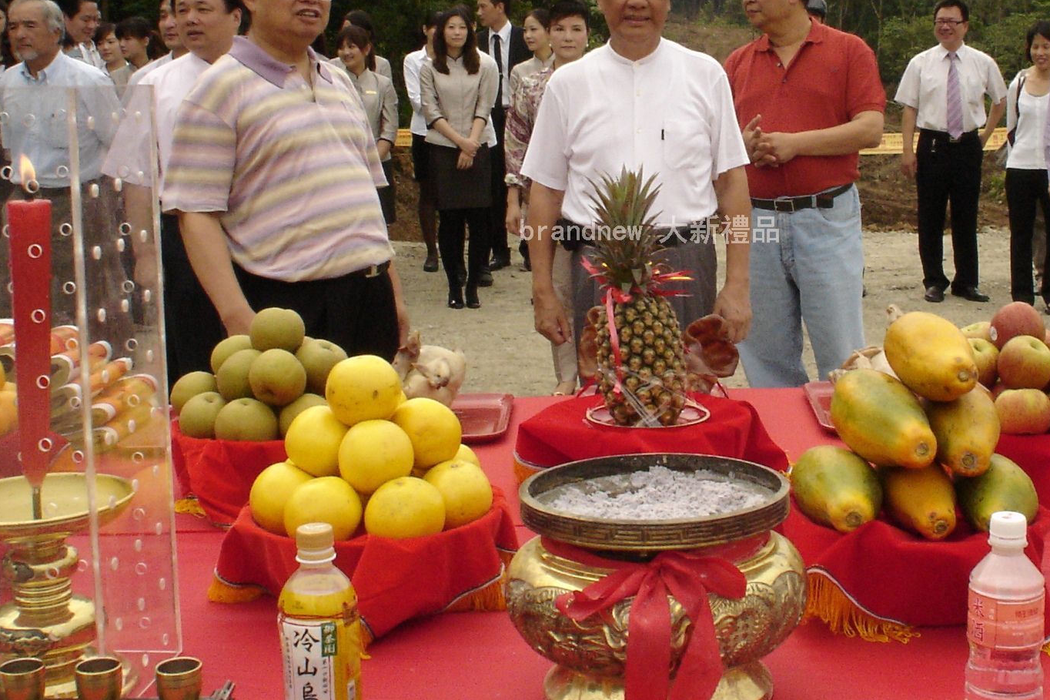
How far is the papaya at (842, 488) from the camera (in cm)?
184.4
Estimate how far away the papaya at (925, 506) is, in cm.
181.5
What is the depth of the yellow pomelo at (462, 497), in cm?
191.0
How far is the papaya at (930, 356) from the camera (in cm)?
182.8
